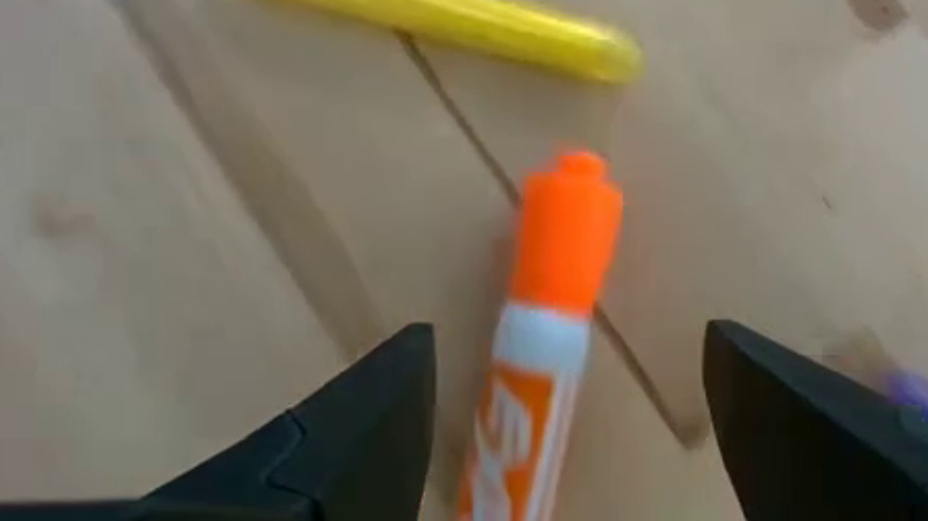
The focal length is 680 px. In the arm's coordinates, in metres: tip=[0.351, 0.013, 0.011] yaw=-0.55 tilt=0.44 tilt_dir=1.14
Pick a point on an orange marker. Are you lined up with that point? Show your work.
Orange marker: pixel (571, 198)
Spot straight below the gripper: (581, 349)
Gap right in the picture ~ -0.001 m
Gap up in the picture ~ 0.027 m
Picture right, in the arm's axes = (cos(yaw), sin(yaw)) = (cos(-0.55), sin(-0.55)) = (0.853, -0.523)
Picture up, in the arm's axes = (-sin(yaw), cos(yaw)) = (0.523, 0.853)
Move = gap right * picture right + gap up * picture up = -0.001 * (0.853, -0.523) + 0.027 * (0.523, 0.853) = (0.013, 0.024) m
New position = tip + move = (0.351, 0.013) + (0.013, 0.024) = (0.364, 0.037) m
Distance to move = sqrt(0.013**2 + 0.024**2) = 0.027 m
Lined up (within 0.02 m)? 0.027 >= 0.02, so no
